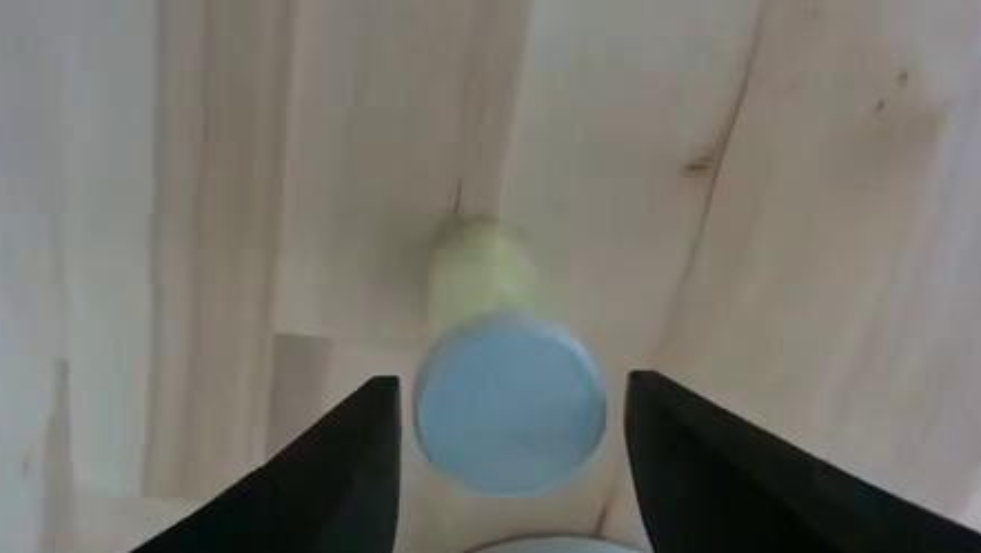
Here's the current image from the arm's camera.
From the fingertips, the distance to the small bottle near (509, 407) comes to 0.016 m.
